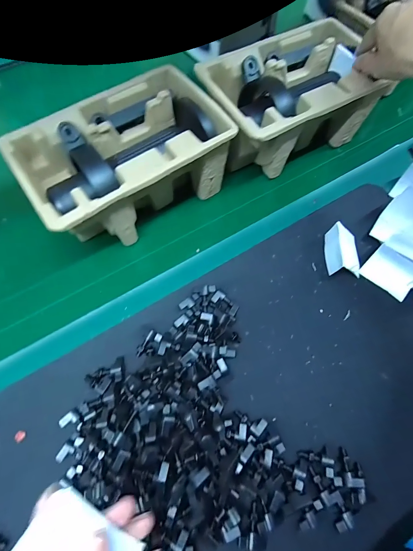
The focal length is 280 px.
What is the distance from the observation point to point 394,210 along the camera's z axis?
1.200ft

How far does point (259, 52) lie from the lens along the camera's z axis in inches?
14.81

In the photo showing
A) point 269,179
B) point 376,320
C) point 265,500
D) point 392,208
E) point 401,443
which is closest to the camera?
point 265,500

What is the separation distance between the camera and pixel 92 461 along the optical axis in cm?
26.4

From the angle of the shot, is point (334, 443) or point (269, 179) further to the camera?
point (269, 179)

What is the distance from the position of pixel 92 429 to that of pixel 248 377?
0.533ft

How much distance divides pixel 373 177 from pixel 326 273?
18.2cm

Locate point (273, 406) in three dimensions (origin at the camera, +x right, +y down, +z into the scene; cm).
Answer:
(7.0, 13.7, 29.5)

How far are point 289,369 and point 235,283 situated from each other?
114 millimetres

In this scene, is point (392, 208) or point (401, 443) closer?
point (401, 443)

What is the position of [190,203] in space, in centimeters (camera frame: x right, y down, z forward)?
(-2.3, -10.3, 40.8)

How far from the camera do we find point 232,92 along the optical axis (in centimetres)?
38.8

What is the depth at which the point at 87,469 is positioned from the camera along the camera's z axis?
0.863 ft

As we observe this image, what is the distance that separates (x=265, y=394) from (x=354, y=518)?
0.407ft

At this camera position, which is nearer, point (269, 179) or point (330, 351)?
point (330, 351)

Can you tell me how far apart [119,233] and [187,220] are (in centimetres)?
10.4

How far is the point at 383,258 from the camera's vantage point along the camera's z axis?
345 mm

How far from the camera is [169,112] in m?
0.356

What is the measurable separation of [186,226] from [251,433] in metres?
0.269

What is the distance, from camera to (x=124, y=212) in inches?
12.43

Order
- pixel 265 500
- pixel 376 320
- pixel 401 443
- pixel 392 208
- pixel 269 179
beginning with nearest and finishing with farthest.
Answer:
pixel 265 500 < pixel 401 443 < pixel 376 320 < pixel 392 208 < pixel 269 179

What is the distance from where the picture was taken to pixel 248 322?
32.9 centimetres

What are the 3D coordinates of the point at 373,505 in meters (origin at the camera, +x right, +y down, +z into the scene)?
(0.151, 0.207, 0.256)
